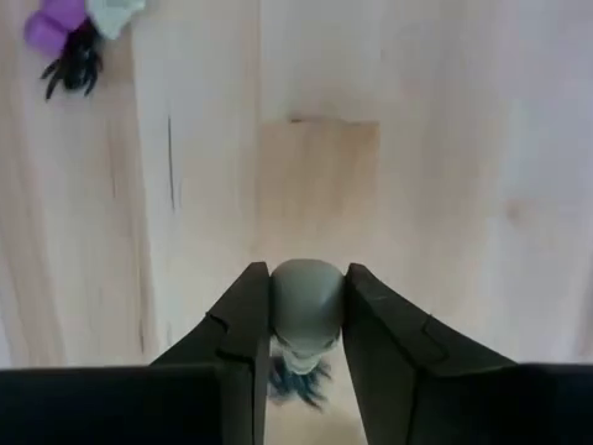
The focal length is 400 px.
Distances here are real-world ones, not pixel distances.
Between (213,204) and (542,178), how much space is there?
12.4cm

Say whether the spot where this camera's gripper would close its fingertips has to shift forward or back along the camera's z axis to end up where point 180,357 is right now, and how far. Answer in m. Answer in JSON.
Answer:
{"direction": "back", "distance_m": 0.050}

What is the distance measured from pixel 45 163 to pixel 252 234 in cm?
8.6

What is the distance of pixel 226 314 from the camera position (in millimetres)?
75

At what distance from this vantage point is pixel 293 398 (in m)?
0.179

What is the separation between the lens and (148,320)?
0.555 ft

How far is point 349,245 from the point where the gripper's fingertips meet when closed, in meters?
0.053

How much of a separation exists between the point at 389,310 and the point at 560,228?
0.377 feet

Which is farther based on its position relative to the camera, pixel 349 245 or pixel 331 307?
pixel 349 245

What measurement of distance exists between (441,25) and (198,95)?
0.088 meters

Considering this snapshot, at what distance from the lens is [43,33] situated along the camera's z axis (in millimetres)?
128

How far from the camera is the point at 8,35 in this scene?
0.138m

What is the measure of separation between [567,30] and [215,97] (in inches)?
4.83

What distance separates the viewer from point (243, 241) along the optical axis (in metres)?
0.159

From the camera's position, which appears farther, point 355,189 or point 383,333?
point 355,189

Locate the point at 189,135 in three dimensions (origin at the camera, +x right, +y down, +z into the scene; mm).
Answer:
(-40, -33, 148)

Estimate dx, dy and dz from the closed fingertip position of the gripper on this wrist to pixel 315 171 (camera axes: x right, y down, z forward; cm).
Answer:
(0.2, -3.7, 4.2)

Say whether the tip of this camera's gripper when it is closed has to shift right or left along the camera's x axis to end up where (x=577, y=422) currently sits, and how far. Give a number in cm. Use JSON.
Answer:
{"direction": "right", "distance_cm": 2.1}

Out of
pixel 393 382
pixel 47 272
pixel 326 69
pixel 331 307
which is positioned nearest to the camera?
pixel 393 382

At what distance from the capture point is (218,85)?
0.469 ft

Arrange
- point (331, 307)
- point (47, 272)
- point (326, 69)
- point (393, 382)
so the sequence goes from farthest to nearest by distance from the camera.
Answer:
1. point (47, 272)
2. point (326, 69)
3. point (331, 307)
4. point (393, 382)

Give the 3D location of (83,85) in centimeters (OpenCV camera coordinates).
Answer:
(-7.7, -5.0, 14.0)

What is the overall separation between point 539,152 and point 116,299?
0.176 m

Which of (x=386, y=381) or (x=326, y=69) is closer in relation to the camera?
(x=386, y=381)

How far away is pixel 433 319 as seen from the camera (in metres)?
0.076

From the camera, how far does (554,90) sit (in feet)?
0.471

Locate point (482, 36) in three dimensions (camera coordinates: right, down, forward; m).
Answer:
(0.063, -0.064, 0.139)
